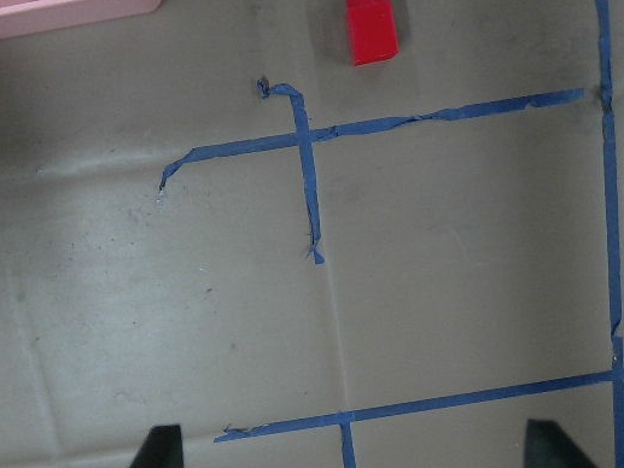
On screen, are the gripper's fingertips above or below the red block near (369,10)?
below
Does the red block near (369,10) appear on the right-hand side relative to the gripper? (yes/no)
yes
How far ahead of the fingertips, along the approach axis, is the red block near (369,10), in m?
about 0.252 metres
